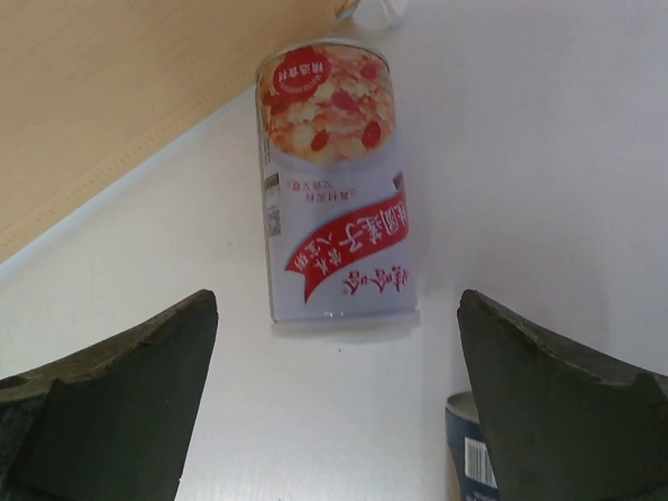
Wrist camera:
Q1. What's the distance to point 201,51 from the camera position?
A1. 20.1 centimeters

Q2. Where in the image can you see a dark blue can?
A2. 474,464

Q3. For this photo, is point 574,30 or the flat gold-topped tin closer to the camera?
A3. Not visible

